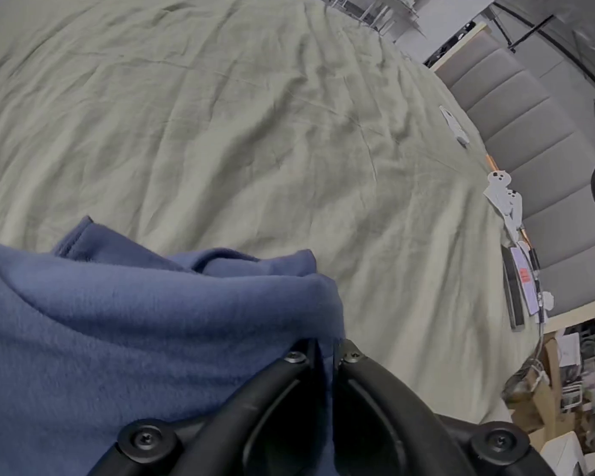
distance camera to point <318, 132> ... 22 centimetres
which farther point <280, 48> vs point <334, 149> ... point <280, 48>
less depth (point <391, 229> vs point <225, 97>) ... point <225, 97>
dist point <340, 160> to point <225, 97> ... 12 centimetres
depth at point <270, 140> ... 19 centimetres
distance between point <318, 132> and point <270, 140> ... 6 centimetres
point <340, 160> distance from viewpoint ... 22 centimetres
